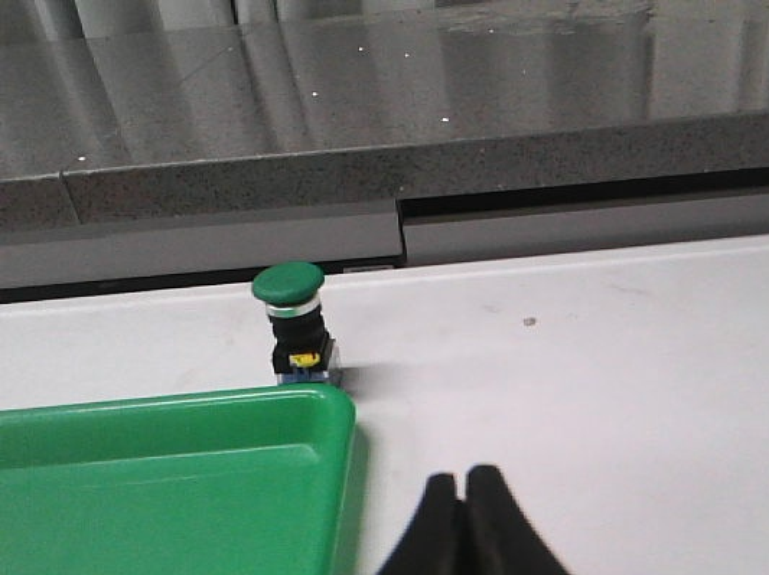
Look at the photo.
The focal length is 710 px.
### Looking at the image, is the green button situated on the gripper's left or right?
left

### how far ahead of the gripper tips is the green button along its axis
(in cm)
26.2

